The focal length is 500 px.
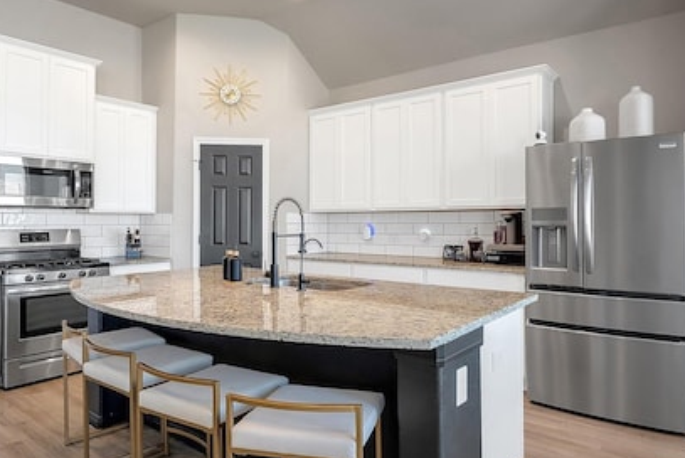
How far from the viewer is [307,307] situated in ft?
6.76

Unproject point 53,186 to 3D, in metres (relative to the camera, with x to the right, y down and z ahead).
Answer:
(-2.47, -0.37, 4.39)

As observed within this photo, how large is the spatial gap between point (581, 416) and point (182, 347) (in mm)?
2584

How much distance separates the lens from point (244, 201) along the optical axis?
518 cm

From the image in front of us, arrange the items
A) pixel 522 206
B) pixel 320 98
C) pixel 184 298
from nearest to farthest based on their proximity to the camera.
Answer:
pixel 184 298
pixel 522 206
pixel 320 98

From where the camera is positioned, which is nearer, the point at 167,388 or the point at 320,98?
the point at 167,388

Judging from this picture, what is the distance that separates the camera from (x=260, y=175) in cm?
519

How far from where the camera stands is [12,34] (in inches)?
178

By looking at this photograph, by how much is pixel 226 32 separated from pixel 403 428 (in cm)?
458

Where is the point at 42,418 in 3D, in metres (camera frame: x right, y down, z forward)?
(-1.92, 1.21, 3.32)

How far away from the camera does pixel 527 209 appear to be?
3.55 metres

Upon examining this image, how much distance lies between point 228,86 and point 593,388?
422 centimetres

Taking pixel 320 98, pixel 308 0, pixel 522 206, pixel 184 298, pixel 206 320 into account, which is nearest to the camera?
pixel 206 320

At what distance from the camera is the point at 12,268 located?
3.94 m

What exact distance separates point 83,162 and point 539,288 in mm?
3988

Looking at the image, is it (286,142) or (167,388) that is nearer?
(167,388)

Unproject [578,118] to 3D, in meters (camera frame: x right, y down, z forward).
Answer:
(1.67, -0.78, 3.49)

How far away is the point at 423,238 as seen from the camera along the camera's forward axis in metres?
4.99

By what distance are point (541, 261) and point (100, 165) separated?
4.00 m

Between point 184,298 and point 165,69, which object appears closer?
point 184,298

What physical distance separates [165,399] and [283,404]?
0.61 metres

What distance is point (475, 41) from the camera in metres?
4.51

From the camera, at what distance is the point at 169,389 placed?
195 cm
